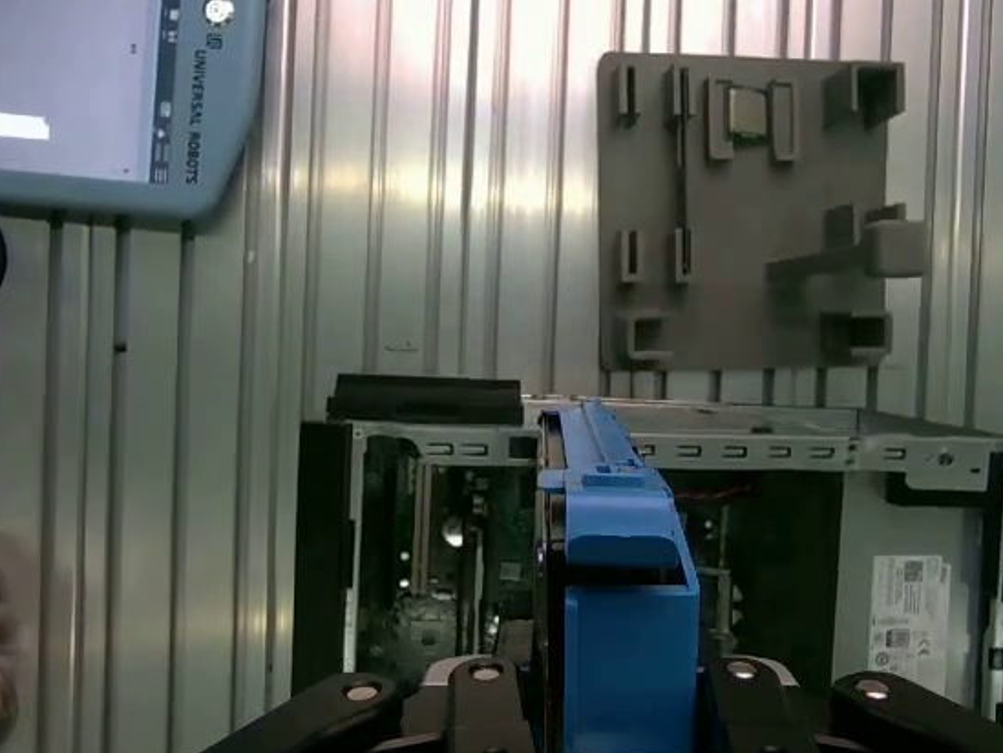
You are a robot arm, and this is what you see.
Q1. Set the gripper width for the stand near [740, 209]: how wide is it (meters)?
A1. Around 0.206 m, I'd say.

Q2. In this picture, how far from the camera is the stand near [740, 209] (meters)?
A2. It's 0.507 m away.

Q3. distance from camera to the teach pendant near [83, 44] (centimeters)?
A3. I'd estimate 43.3 cm.

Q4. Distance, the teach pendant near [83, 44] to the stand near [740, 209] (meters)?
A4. Roughly 0.430 m.

